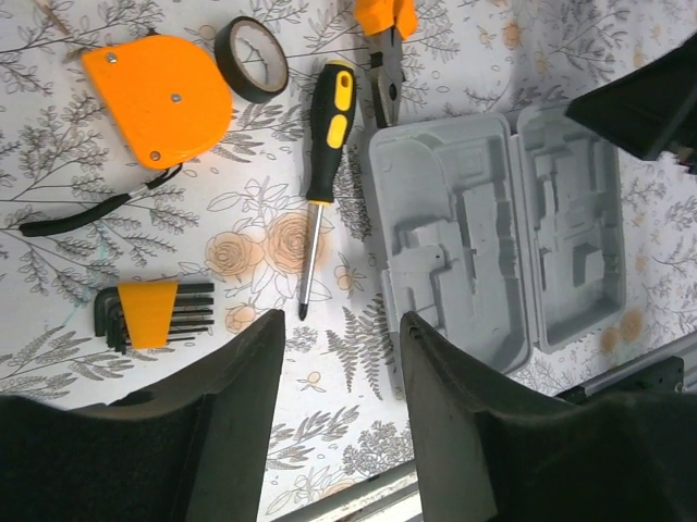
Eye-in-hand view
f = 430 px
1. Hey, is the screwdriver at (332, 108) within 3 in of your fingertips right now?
no
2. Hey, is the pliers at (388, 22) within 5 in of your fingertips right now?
no
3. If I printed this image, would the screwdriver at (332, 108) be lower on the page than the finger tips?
no
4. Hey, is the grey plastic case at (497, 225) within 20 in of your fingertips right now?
yes
